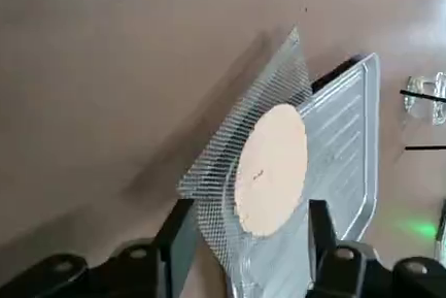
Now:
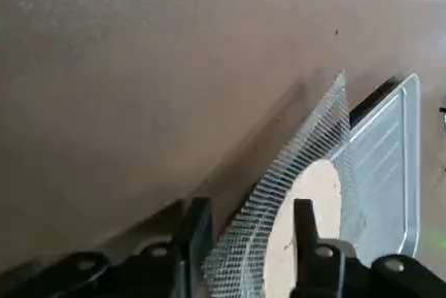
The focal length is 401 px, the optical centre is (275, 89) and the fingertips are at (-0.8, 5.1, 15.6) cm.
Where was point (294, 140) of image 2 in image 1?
[255, 84]
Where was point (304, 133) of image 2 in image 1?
[265, 78]
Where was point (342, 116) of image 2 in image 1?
[300, 66]
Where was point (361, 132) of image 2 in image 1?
[324, 98]
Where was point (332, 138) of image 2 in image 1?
[291, 85]
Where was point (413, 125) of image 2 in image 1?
[373, 100]
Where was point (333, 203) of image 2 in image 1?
[298, 145]
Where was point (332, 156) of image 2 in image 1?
[295, 106]
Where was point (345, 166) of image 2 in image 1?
[309, 124]
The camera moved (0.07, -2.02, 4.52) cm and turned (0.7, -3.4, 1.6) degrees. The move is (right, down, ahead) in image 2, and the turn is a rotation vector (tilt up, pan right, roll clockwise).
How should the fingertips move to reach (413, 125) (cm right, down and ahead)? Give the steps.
Match in image 1: (373, 100)
Lens distortion: small
Corrected for the turn = (373, 100) rotated by (-0.7, 3.4, -1.6) degrees = (399, 102)
Disparity in y = 102 - 125 = -23 px
Pixels from centre = 102 - 89 = 13 px
Depth = (focal length * move down - pixels from centre * move ahead) / disparity = (401 * (-2.02) - 13 * 4.52) / (-23) = (-810.02 - 58.76) / (-23) = -868.78 / (-23) = 37.8 cm
Right of the camera = (x - centre x) * depth / focal length = (413 - 275) * 37.8 / 401 = 13.0 cm
Down from the camera = (y - centre y) * depth / focal length = (125 - 89) * 37.8 / 401 = 3.4 cm
Offset = (right, down, depth) - fingertips = (13.0, 3.4, 37.8) - (-0.8, 5.1, 15.6) = (13.8, -1.7, 22.2) cm
Would the fingertips close on that exact spot? no
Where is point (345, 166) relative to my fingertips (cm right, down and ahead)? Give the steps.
Match in image 1: (309, 124)
Lens distortion: small
Corrected for the turn = (309, 124) rotated by (-0.7, 3.4, -1.6) degrees = (334, 128)
Disparity in y = 128 - 166 = -38 px
Pixels from centre = 128 - 89 = 39 px
Depth = (focal length * move down - pixels from centre * move ahead) / disparity = (401 * (-2.02) - 39 * 4.52) / (-38) = (-810.02 - 176.28) / (-38) = -986.3 / (-38) = 26.0 cm
Right of the camera = (x - centre x) * depth / focal length = (345 - 275) * 26.0 / 401 = 4.5 cm
Down from the camera = (y - centre y) * depth / focal length = (166 - 89) * 26.0 / 401 = 5.0 cm
Offset = (right, down, depth) - fingertips = (4.5, 5.0, 26.0) - (-0.8, 5.1, 15.6) = (5.3, -0.1, 10.4) cm
Would the fingertips close on that exact spot? no
